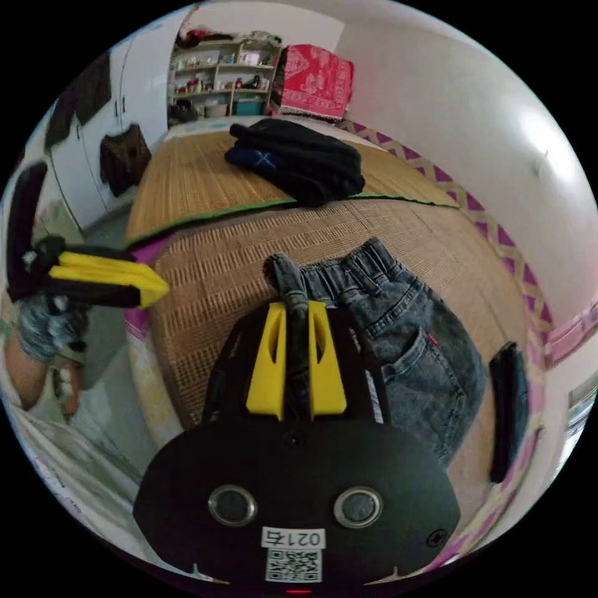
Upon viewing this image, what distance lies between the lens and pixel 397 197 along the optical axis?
61.6cm

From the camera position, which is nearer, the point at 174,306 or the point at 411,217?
the point at 174,306

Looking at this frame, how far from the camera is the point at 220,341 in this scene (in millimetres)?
231

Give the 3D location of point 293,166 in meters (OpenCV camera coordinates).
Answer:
(-0.016, -0.382, 0.399)

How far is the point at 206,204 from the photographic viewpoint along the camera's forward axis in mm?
339

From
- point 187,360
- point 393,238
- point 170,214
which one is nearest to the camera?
point 187,360

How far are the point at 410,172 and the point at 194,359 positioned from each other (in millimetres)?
1837

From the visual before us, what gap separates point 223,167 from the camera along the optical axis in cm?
43.4

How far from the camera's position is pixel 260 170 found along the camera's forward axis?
1.387 ft

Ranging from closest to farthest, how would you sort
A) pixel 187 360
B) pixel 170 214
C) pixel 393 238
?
pixel 187 360 → pixel 170 214 → pixel 393 238

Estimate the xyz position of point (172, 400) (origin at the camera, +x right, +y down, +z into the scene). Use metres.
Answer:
(-0.176, 0.134, 0.184)

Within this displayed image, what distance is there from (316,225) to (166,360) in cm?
39.5

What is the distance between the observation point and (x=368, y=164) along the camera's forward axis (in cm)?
77.1

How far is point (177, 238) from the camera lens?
0.955ft

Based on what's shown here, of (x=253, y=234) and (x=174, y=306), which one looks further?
(x=253, y=234)

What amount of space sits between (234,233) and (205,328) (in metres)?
0.196

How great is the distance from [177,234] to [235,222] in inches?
4.92

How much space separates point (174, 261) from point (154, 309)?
0.096m

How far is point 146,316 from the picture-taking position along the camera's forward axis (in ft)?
0.726

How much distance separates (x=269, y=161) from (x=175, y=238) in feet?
1.124

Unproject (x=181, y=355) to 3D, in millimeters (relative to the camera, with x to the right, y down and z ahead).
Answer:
(-167, 74, 211)

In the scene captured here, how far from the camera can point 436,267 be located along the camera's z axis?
0.441 metres

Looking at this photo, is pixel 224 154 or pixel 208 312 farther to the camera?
pixel 224 154
